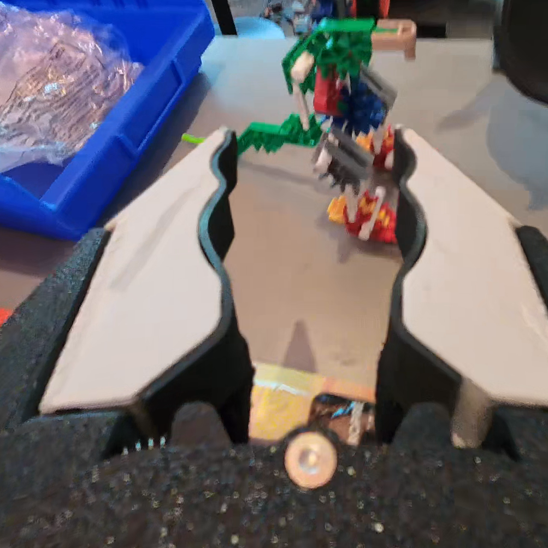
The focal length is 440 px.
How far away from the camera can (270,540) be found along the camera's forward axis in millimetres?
52

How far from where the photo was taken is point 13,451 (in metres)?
0.07

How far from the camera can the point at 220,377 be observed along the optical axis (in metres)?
0.08

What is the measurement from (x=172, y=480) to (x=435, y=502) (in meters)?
0.03

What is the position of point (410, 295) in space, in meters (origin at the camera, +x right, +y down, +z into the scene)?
(0.024, 0.003, 0.077)

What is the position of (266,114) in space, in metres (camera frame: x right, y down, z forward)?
(-0.004, -0.126, 0.325)

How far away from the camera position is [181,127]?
33.6 cm

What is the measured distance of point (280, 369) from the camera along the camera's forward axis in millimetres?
235

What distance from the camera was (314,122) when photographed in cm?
23.8

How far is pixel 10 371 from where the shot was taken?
0.07 metres

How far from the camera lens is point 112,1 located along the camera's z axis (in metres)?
0.34

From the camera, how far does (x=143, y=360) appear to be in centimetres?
7.3

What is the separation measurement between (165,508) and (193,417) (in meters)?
0.01

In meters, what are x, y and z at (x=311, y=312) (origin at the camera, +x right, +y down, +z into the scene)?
(0.022, 0.017, 0.246)
